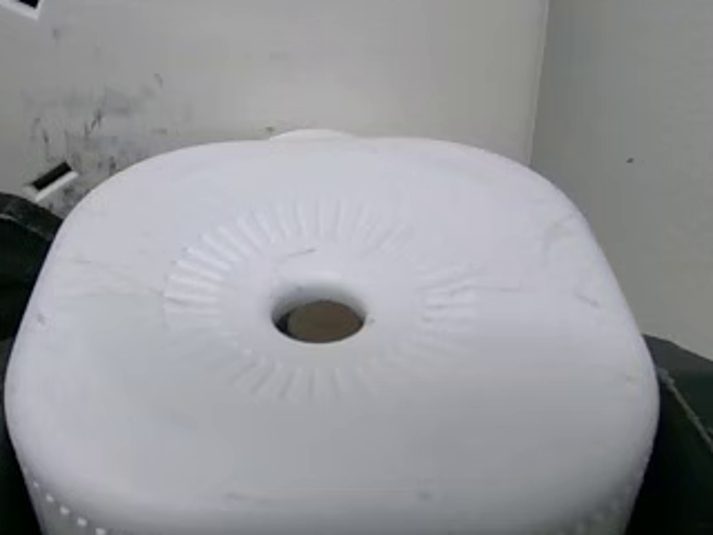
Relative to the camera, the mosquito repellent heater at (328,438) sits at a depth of 6.9 cm.
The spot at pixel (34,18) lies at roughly 11.4 cm from the camera.
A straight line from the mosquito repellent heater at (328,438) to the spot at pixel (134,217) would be 3.5 cm long.
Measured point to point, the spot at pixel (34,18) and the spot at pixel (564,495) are 9.0 cm apart.
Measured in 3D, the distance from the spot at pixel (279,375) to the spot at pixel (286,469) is 0.9 cm.
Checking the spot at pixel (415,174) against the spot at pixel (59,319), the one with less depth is the spot at pixel (59,319).
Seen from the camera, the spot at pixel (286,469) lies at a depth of 6.6 cm.
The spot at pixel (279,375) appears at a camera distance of 7.3 cm.
